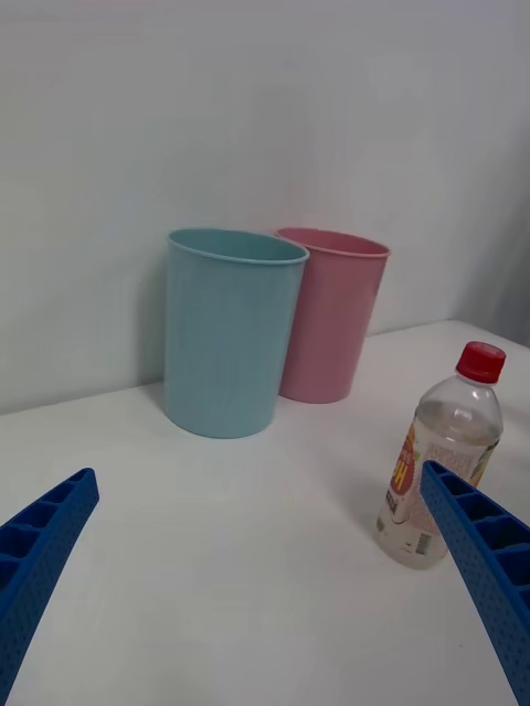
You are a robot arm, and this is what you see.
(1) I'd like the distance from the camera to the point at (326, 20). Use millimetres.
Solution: The depth is 554 millimetres.
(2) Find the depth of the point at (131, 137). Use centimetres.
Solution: Close to 46.7 centimetres.
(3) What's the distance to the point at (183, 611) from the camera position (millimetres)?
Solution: 297 millimetres.
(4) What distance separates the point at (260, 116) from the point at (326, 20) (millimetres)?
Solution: My estimate is 155 millimetres.
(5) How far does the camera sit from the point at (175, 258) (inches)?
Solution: Its depth is about 17.3 inches.
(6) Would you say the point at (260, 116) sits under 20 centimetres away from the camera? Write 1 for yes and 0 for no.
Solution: 0
